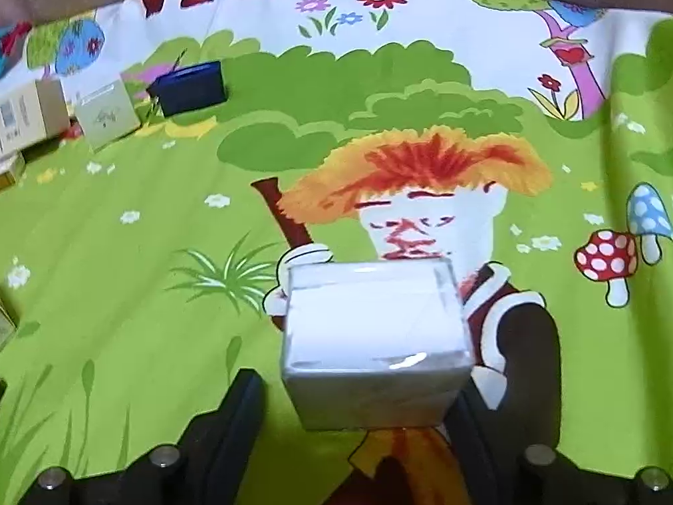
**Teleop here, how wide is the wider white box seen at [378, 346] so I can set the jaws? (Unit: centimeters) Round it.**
Around 4 cm.

